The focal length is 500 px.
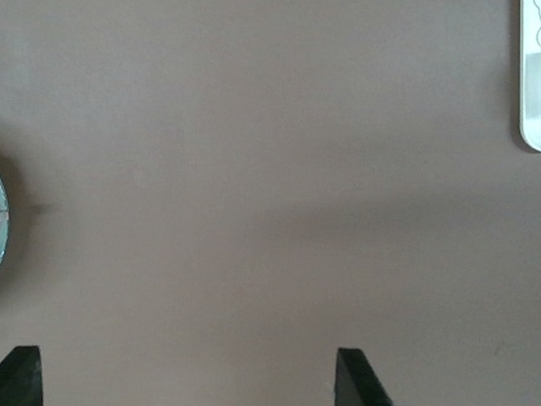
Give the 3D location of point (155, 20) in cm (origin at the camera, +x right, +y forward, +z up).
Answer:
(-13.1, 55.1, 20.8)

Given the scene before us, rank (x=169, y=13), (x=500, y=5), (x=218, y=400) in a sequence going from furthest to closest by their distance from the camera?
1. (x=218, y=400)
2. (x=500, y=5)
3. (x=169, y=13)

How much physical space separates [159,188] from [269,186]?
0.427 ft

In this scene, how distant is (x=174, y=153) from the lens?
580mm

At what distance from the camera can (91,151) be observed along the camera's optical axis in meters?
0.569

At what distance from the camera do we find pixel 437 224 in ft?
2.054

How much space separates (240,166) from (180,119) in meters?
0.089

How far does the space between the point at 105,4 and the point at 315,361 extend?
49.7 centimetres

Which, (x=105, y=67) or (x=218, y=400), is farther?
(x=218, y=400)

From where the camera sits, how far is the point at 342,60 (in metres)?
0.581

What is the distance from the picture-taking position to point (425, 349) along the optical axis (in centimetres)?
65.2

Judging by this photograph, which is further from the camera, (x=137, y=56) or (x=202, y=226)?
(x=202, y=226)

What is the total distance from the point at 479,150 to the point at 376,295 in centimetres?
21.2

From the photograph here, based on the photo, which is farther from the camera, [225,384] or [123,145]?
[225,384]

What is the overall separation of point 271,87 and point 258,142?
0.066 metres

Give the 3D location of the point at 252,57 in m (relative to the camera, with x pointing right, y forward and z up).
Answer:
(-0.021, 0.570, 0.167)

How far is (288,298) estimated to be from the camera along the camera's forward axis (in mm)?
624

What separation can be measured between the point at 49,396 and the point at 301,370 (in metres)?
0.321

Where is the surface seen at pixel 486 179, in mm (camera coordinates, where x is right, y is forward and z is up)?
(255, 622, 29)

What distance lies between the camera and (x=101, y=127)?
566mm

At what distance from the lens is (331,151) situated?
598mm

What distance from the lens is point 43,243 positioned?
1.911 ft

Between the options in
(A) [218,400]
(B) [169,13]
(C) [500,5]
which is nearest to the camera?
(B) [169,13]
